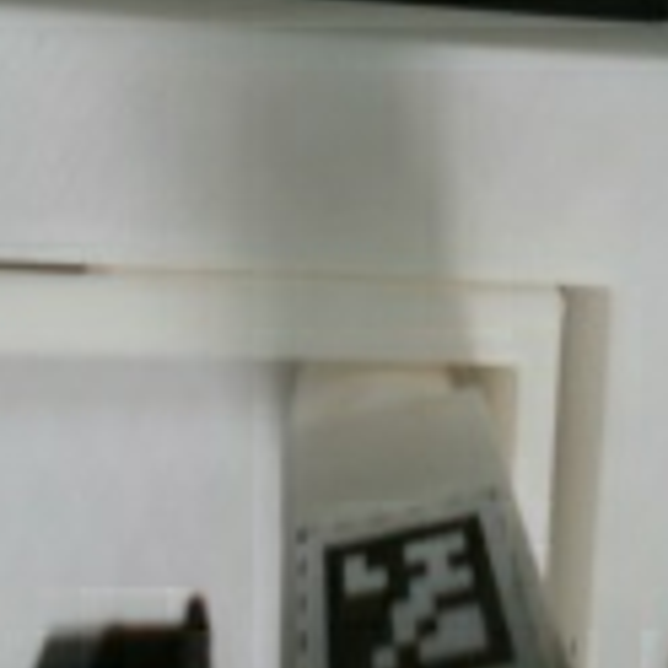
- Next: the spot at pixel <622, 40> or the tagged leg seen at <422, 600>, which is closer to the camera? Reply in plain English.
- For the spot at pixel <622, 40> versus the tagged leg seen at <422, 600>, closer to the camera is the tagged leg seen at <422, 600>.
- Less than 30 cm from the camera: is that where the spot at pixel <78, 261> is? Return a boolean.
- True
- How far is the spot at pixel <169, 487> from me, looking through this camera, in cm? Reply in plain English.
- The distance between the lens and the spot at pixel <169, 487> is 15.9 cm.
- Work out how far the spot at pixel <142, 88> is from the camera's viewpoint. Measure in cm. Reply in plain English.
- The spot at pixel <142, 88> is at a depth of 11.9 cm.
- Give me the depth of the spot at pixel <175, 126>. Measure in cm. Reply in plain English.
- The spot at pixel <175, 126> appears at a camera distance of 12.0 cm.
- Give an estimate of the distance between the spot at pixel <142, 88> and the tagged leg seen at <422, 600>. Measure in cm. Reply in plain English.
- The real-world distance between the spot at pixel <142, 88> and the tagged leg seen at <422, 600> is approximately 5.5 cm.
